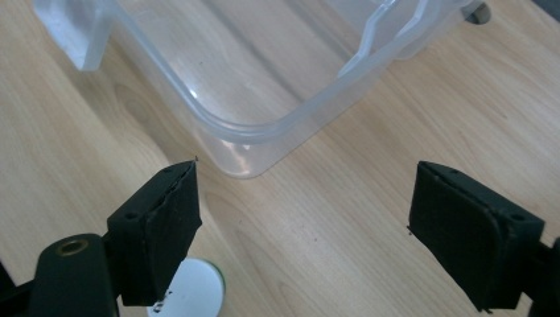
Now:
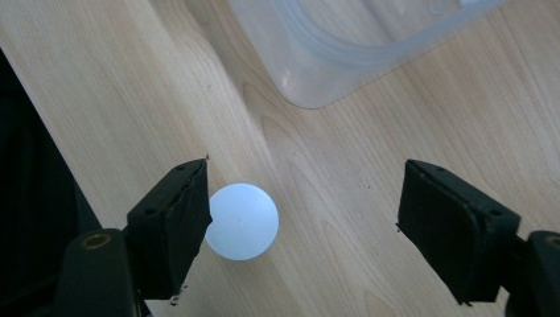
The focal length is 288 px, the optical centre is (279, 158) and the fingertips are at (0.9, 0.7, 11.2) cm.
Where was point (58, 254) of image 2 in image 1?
out of view
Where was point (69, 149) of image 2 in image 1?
[12, 260]
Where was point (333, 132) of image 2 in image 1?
[272, 195]
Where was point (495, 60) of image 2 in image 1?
[398, 110]
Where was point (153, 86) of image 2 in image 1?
[100, 183]
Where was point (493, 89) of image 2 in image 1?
[403, 134]
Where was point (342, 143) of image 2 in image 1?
[282, 203]
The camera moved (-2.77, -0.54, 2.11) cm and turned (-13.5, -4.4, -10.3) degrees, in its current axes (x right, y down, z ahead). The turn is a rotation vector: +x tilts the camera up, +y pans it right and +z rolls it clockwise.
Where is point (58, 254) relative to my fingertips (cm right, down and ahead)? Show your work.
Same point in image 1: out of view, so can't triangulate
Depth by eye ≈ 25.0 cm
Right of the camera ≈ -19.4 cm
Down from the camera ≈ 8.4 cm
Offset = (right, down, depth) − fingertips = (-19.4, 8.4, 25.0) − (0.9, 0.7, 11.2) = (-20.3, 7.7, 13.8) cm
Between the fingers? no
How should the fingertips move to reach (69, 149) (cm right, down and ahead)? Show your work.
Same point in image 1: (12, 260)
Lens distortion: small
With the camera's turn undone = (12, 260) rotated by (13.5, 4.4, 10.3) degrees = (52, 143)
Shift in x = 52 − 69 = -17 px
Pixels from centre = 52 − 279 = -227 px
Depth = (focal length × move right − pixels from centre × move ahead) ÷ shift = (288 × (-2.77) − (-227) × 2.11) ÷ (-17) = (-797.76 − (-478.97)) ÷ (-17) = -318.79 ÷ (-17) = 18.8 cm
Right of the camera ≈ -13.9 cm
Down from the camera ≈ -0.5 cm
Offset = (right, down, depth) − fingertips = (-13.9, -0.5, 18.8) − (0.9, 0.7, 11.2) = (-14.8, -1.2, 7.6) cm
Between the fingers? no
